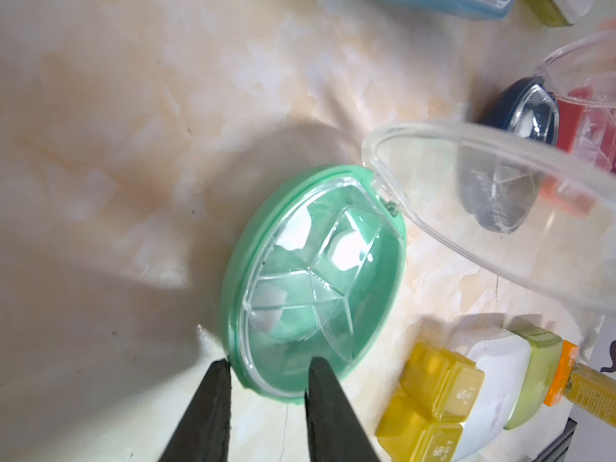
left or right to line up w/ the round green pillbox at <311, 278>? right
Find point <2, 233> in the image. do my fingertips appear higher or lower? lower
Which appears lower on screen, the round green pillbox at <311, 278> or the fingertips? the fingertips
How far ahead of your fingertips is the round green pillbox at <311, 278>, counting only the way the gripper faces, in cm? 2.3
